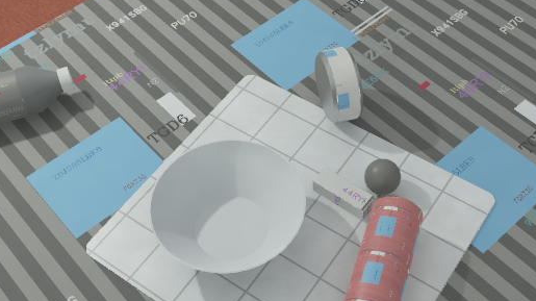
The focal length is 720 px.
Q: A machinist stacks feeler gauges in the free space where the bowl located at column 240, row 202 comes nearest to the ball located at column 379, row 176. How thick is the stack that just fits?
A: ~8.1 cm
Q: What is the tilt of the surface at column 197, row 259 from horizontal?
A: ~52 deg
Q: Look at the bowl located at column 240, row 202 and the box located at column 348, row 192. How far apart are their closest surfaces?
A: ~3.9 cm
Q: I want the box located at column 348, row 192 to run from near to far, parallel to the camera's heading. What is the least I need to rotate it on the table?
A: ~48 deg
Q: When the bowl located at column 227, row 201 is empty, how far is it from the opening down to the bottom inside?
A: ~5.2 cm
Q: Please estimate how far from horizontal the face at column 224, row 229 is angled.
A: ~0 deg
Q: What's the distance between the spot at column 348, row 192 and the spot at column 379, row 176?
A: ~3.8 cm
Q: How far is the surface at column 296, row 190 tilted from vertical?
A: ~31 deg
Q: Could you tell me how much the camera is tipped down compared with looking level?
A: ~54 deg
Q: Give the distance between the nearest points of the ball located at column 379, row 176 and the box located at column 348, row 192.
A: ~0.6 cm
